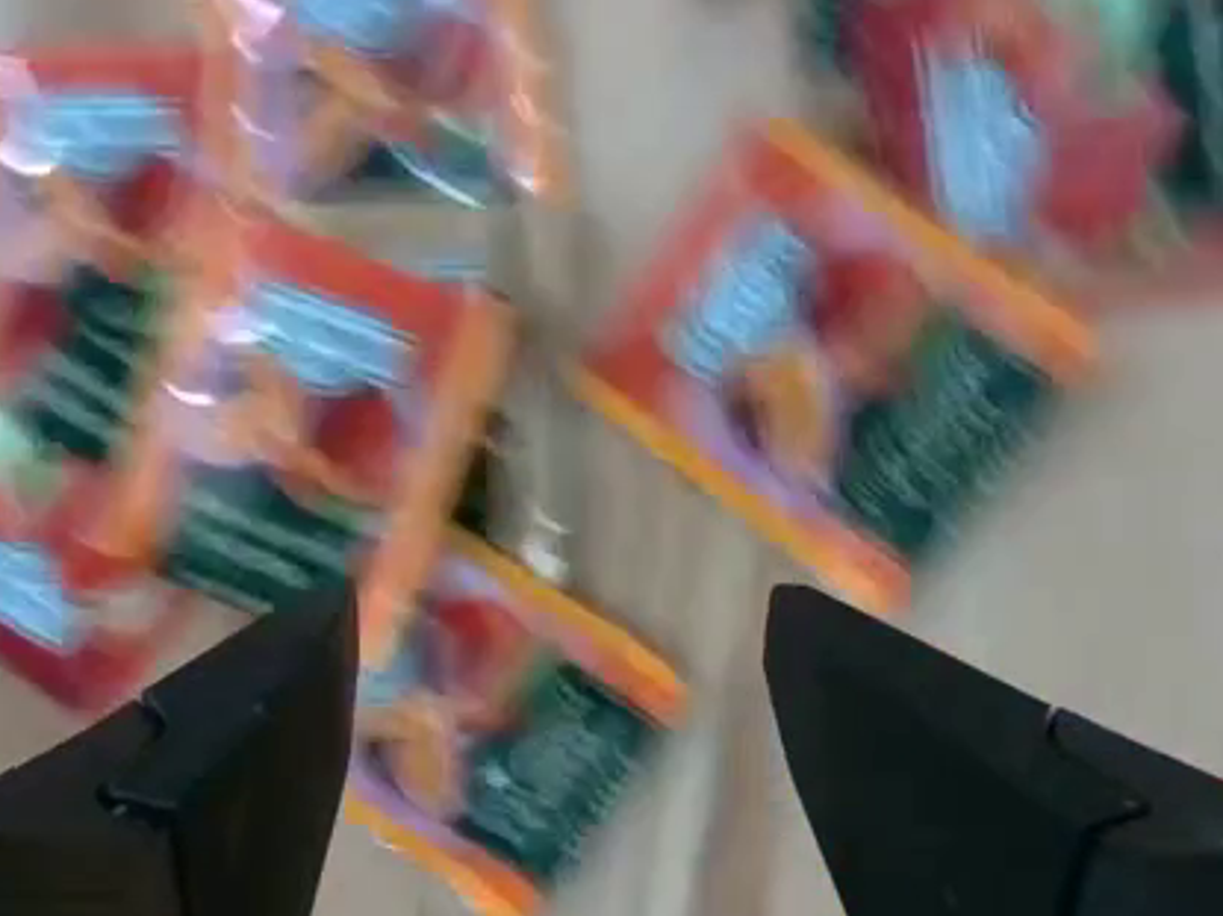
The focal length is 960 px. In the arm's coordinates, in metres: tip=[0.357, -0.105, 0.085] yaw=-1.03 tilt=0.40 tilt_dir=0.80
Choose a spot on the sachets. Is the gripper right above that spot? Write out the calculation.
Sachets: at (293, 434)
Spot straight below the gripper: (590, 577)
Offset right in the picture ~ -0.058 m
Offset up in the picture ~ 0.028 m
Picture right, in the arm's axes = (cos(yaw), sin(yaw)) = (cos(-1.03), sin(-1.03)) = (0.515, -0.857)
Picture up, in the arm's axes = (-sin(yaw), cos(yaw)) = (0.857, 0.515)
Move = offset right * picture right + offset up * picture up = -0.058 * (0.515, -0.857) + 0.028 * (0.857, 0.515) = (-0.006, 0.064) m
Target = tip + move = (0.357, -0.105) + (-0.006, 0.064) = (0.351, -0.041) m
Length of the move = sqrt((-0.006)**2 + 0.064**2) = 0.064 m
Lined up (within 0.02 m)? 0.064 >= 0.02, so no
